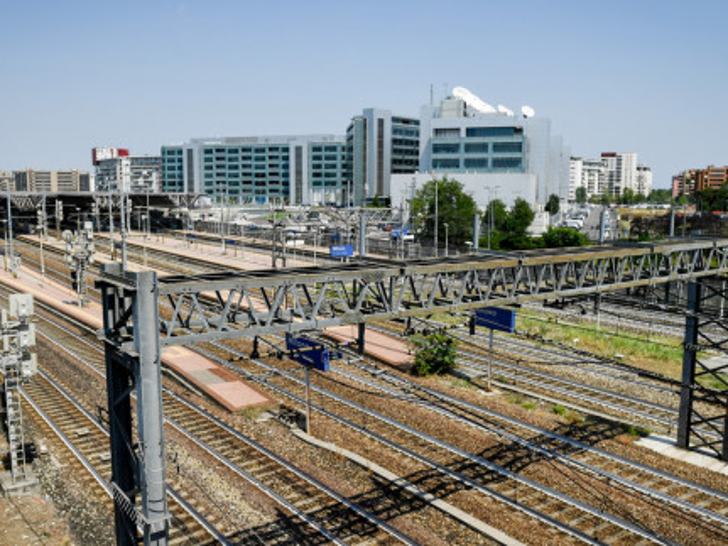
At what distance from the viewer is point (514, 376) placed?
27338 millimetres

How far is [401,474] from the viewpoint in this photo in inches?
685

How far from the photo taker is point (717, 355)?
30.6 m

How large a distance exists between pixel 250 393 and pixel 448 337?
8379 millimetres

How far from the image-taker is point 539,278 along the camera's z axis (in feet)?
52.8

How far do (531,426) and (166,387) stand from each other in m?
13.0

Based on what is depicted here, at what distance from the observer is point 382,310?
44.5 feet

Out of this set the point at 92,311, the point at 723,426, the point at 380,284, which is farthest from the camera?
the point at 92,311

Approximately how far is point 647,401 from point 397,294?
50.2ft

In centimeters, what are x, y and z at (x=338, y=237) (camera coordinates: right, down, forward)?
(-263, -361, 6916)

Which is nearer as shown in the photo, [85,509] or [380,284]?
[380,284]

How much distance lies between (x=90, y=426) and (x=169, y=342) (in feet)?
42.1

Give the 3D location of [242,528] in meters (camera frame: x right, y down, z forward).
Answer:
(-2.69, 5.63, 14.70)

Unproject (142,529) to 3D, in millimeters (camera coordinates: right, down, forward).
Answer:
(-3300, 3828, 9877)

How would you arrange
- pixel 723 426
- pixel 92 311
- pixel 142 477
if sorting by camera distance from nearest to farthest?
pixel 142 477
pixel 723 426
pixel 92 311

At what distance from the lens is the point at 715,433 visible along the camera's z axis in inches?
848

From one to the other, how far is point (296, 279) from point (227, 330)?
60.6 inches

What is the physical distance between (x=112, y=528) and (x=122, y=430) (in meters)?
5.35

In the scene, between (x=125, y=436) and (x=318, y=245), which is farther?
(x=318, y=245)

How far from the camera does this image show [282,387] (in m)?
24.8

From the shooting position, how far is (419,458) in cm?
1837

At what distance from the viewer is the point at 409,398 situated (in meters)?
23.7

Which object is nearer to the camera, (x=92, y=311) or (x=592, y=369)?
(x=592, y=369)
